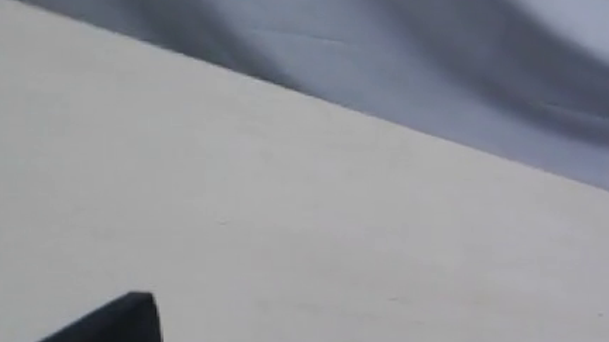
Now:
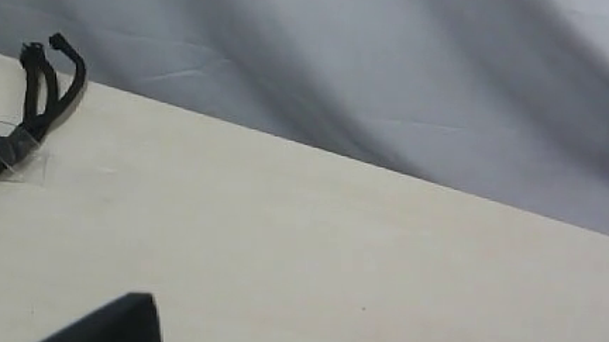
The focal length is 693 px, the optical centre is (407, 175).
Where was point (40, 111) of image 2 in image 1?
out of view
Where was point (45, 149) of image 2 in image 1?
out of view
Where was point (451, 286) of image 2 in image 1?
[326, 199]
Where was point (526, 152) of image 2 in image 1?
[410, 69]
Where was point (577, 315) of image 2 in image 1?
[449, 227]
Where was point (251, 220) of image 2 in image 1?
[110, 129]
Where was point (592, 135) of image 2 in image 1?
[475, 54]
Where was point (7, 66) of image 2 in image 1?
out of view
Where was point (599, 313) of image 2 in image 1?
[470, 224]
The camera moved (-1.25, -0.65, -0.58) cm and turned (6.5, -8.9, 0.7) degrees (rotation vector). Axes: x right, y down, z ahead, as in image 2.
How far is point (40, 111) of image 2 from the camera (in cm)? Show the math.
In image 1: out of view, so can't triangulate
Estimated depth ~ 54.2 cm
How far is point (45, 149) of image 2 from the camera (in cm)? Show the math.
In image 1: out of view, so can't triangulate
Estimated depth ~ 52.3 cm
